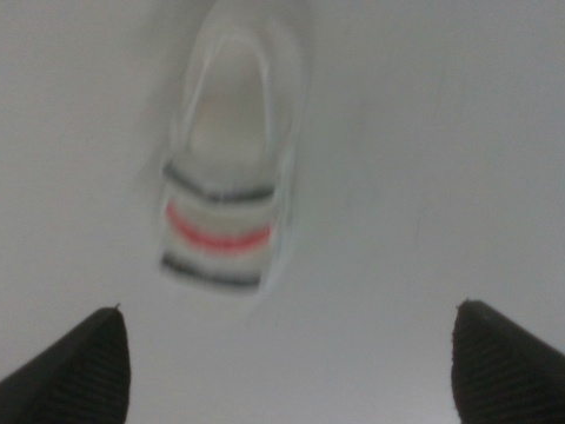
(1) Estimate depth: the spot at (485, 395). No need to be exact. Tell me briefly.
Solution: 10 cm or so.
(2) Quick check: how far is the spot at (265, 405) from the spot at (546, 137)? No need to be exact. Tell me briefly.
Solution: Somewhere around 17 cm.
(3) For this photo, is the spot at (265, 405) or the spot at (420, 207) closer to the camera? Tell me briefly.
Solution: The spot at (420, 207), I think.
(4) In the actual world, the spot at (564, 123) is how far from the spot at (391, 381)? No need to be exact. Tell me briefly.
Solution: Looks like 13 cm.
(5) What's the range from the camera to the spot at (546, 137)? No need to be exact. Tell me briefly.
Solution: Roughly 20 cm from the viewpoint.
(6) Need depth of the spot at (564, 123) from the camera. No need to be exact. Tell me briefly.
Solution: Around 19 cm.
